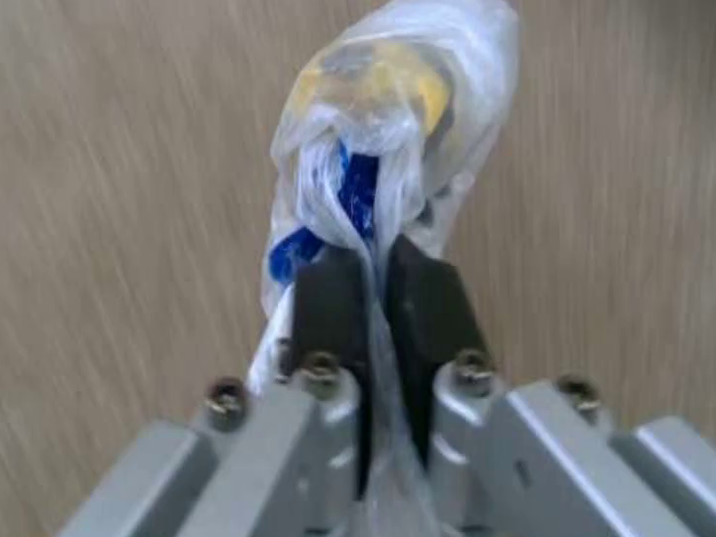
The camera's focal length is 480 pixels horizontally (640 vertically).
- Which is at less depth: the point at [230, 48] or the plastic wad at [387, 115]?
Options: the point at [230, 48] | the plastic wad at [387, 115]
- the plastic wad at [387, 115]
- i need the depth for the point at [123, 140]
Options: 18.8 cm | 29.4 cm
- 18.8 cm
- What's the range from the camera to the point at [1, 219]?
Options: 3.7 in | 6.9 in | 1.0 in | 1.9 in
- 6.9 in
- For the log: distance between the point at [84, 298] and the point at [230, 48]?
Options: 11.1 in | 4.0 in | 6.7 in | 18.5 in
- 4.0 in
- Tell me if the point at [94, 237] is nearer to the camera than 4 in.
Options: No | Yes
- No
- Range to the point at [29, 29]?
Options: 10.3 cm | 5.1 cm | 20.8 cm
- 20.8 cm
